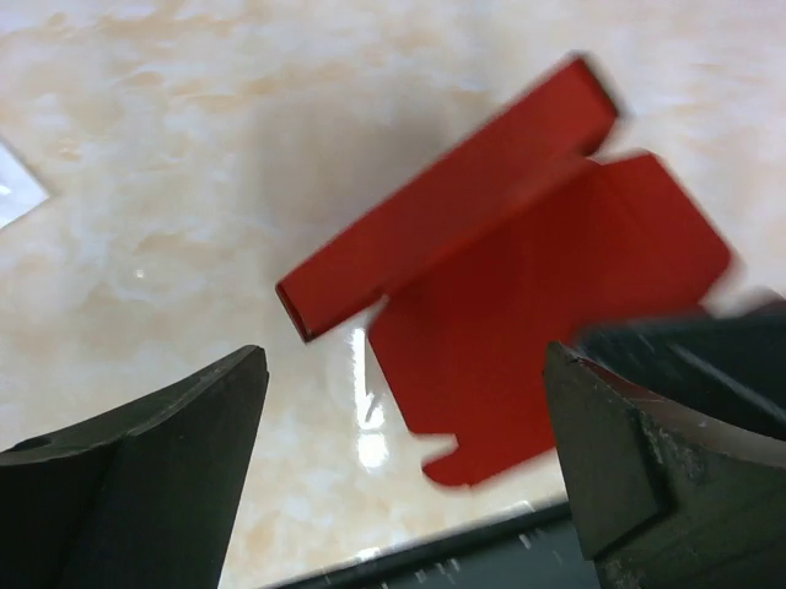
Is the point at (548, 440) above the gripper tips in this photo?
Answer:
No.
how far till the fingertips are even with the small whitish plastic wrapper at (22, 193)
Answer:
7.2 centimetres.
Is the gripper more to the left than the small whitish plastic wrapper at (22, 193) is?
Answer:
No.
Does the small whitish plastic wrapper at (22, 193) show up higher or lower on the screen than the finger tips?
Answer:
Higher.
